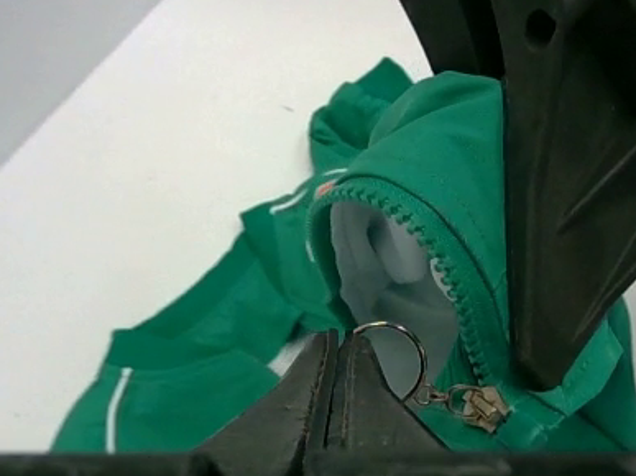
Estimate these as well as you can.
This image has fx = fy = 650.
Locate any zipper teeth with one point. 444,268
Based on this photo, what's the distance between the zipper slider at 477,404 and the spot at 574,143, in centimetres? 6.5
